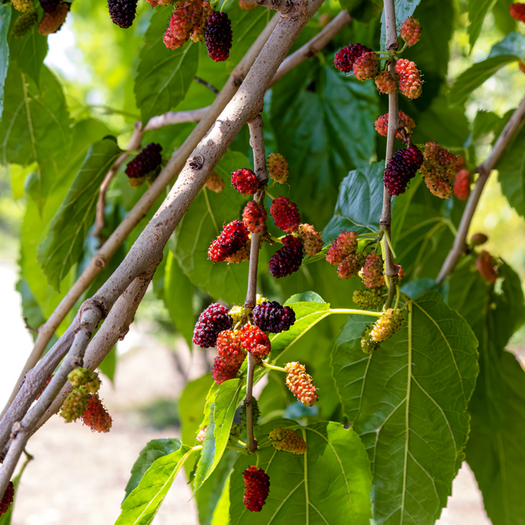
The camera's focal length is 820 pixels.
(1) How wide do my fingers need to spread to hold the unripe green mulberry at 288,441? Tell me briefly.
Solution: Something like 1.0 cm.
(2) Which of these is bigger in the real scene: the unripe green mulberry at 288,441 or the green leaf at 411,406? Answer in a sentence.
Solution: That's the green leaf.
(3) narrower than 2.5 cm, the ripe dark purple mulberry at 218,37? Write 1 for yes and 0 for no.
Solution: 1
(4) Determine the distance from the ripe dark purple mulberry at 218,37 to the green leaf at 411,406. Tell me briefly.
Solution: approx 19.6 cm
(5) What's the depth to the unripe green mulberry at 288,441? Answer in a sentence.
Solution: I'd say 36.8 cm.
